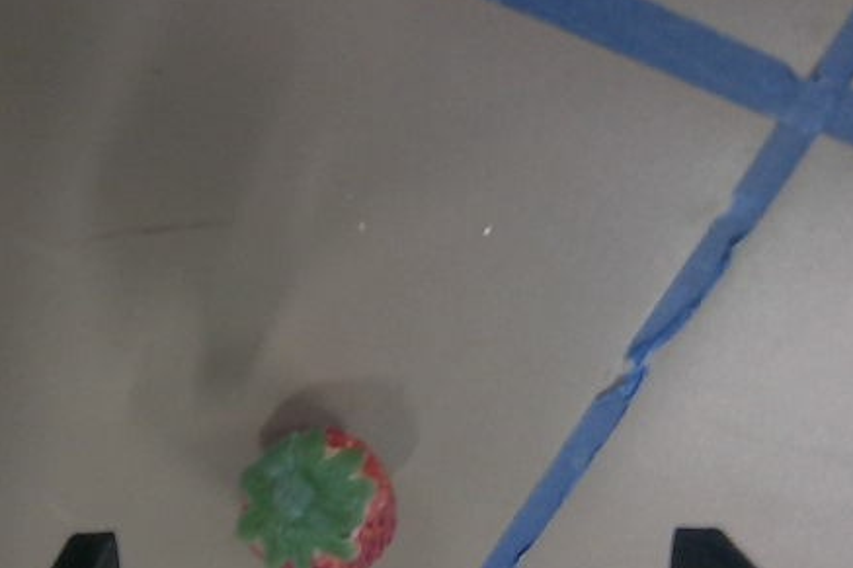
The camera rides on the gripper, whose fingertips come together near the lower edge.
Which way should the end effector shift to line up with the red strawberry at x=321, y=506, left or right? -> left
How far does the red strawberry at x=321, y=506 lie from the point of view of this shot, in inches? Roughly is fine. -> 7
